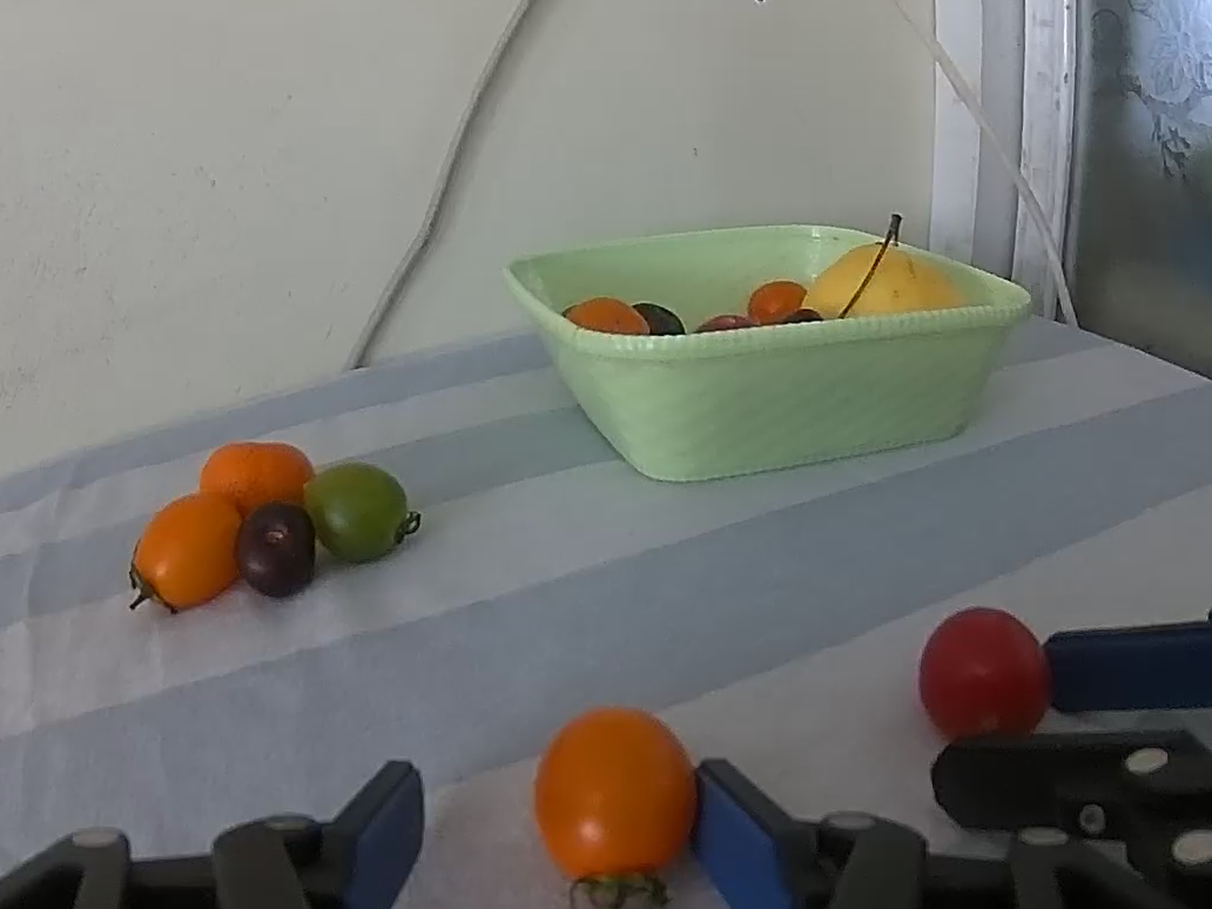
### Suppose a hand passes sideways just in front of the lens, blocking the red fruit at 981,662 later than the orange fruit at 250,472. From which side, left or right, did it enter?
left

### After rotating the image 180 degrees, would the orange tomato at 615,795 be shown higher than the orange fruit at 250,472?
yes

### A horizontal line sweeps down the photo from the top edge. Which of the orange fruit at 250,472 or the orange tomato at 615,795 does it touch first?
the orange fruit

